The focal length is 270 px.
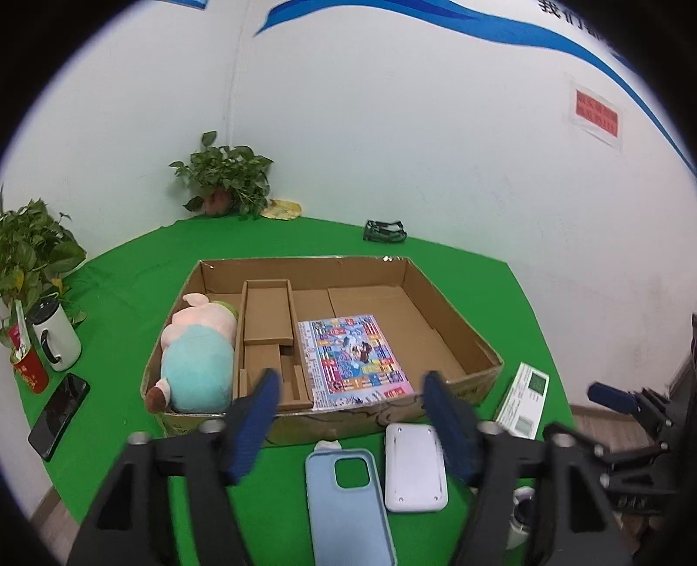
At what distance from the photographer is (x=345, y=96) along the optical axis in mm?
886

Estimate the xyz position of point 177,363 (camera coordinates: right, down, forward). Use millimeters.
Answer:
(-182, 68, 235)

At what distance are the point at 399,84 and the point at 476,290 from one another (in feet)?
2.75

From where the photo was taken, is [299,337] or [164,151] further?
[164,151]

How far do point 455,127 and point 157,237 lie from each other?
124.7 cm

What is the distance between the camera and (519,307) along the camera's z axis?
0.65m

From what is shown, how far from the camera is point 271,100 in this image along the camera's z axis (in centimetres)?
97.6

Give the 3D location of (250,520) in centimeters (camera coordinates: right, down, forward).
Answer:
(-10.3, 22.7, 19.2)

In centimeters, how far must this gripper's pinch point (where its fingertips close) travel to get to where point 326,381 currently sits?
20.4

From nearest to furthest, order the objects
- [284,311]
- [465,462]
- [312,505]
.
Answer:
[465,462], [312,505], [284,311]

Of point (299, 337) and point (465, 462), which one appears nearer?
point (465, 462)

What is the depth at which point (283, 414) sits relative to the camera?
243mm

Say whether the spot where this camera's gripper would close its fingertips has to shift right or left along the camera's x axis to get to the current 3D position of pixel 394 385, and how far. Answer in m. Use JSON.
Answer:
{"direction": "right", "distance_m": 0.057}

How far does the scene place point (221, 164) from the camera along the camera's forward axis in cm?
97.2

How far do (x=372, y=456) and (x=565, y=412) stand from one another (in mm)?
368

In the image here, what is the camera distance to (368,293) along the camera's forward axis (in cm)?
57.9

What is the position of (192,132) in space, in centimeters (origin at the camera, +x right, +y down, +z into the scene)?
(-74.3, -78.5, 92.4)

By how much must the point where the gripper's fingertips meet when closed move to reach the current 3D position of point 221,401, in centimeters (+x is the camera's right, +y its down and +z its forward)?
(-13.5, 7.3, 11.6)

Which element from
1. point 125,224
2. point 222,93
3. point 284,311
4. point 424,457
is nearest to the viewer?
point 424,457

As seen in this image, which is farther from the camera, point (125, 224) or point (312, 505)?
point (125, 224)

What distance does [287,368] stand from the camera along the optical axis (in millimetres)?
347

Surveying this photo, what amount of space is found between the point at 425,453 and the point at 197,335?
0.30 meters

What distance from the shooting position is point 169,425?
219 millimetres

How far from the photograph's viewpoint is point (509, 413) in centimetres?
29.0

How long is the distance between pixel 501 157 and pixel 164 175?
4.599 ft

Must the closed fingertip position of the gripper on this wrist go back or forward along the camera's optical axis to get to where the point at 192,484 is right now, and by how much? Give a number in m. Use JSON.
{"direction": "back", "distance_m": 0.083}

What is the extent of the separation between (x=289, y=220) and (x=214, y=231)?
326 mm
